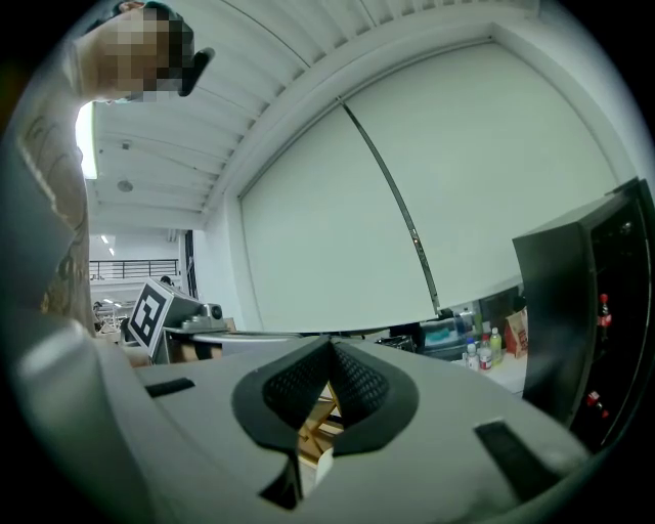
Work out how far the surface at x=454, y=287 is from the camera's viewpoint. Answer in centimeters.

67.2 cm

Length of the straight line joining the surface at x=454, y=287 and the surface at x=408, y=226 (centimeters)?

41.1 cm

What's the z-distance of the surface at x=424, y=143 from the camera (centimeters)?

70.8 cm

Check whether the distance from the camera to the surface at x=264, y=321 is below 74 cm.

No

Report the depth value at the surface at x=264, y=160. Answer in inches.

58.9 in

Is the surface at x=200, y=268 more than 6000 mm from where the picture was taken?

No

